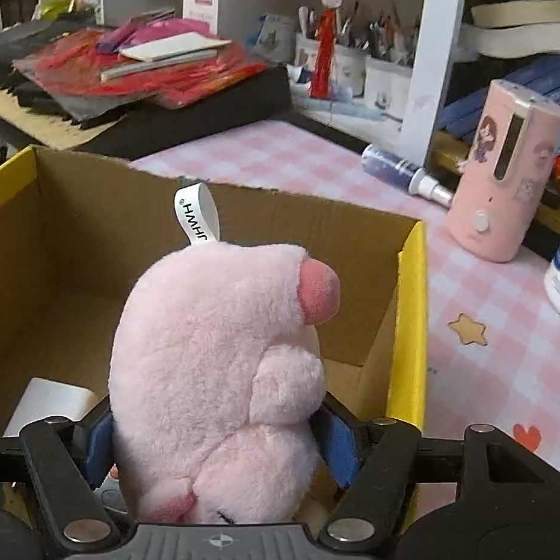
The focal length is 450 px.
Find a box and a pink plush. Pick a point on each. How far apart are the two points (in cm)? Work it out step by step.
Box: pixel (411, 327), depth ≈ 16.2 cm
Pink plush: pixel (221, 376), depth ≈ 10.9 cm
Gap across the image ≈ 7.4 cm
Depth gap = 16.2 - 10.9 = 5.3 cm
Distance = sqrt(gap across the image^2 + depth gap^2) = sqrt(7.4^2 + 5.3^2) = 9.1 cm
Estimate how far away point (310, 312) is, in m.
0.114
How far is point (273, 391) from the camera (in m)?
0.107
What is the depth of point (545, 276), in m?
0.355
